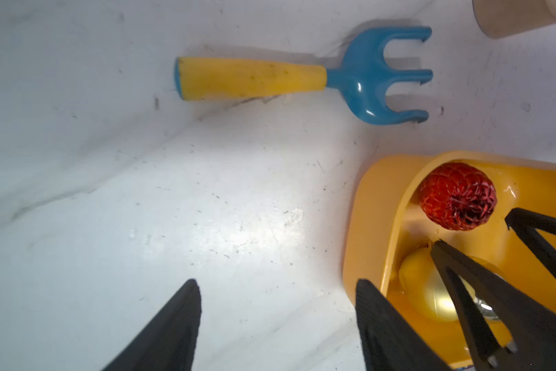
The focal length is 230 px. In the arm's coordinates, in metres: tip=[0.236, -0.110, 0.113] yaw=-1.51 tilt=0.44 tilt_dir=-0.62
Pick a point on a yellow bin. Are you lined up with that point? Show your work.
Yellow bin: pixel (391, 227)
Going straight down, the gripper lands at: (248, 211)
Error right in the picture: about 0.085 m
Error up in the picture: about 0.001 m
Picture right, in the arm's axes = (cos(yaw), sin(yaw)) = (cos(-1.51), sin(-1.51)) = (0.061, -0.998)
Picture up, in the arm's axes = (-sin(yaw), cos(yaw)) = (0.998, 0.061)
Move = error right * picture right + error up * picture up = 0.085 * (0.061, -0.998) + 0.001 * (0.998, 0.061) = (0.006, -0.085) m
Target = tip + move = (0.236, -0.110) + (0.006, -0.085) = (0.242, -0.195) m
Length of the move = sqrt(0.006^2 + (-0.085)^2) = 0.085 m
Lined up (within 0.02 m)? 0.085 >= 0.02, so no
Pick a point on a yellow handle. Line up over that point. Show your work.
Yellow handle: pixel (209, 78)
Going straight down, the gripper lands at: (248, 211)
Error right in the picture: about -0.026 m
Error up in the picture: about 0.091 m
Picture right, in the arm's axes = (cos(yaw), sin(yaw)) = (cos(-1.51), sin(-1.51)) = (0.061, -0.998)
Picture up, in the arm's axes = (-sin(yaw), cos(yaw)) = (0.998, 0.061)
Move = error right * picture right + error up * picture up = -0.026 * (0.061, -0.998) + 0.091 * (0.998, 0.061) = (0.089, 0.031) m
Target = tip + move = (0.236, -0.110) + (0.089, 0.031) = (0.325, -0.079) m
Length of the move = sqrt(0.089^2 + 0.031^2) = 0.094 m
Lined up to begin with (within 0.02 m)? 0.094 >= 0.02, so no
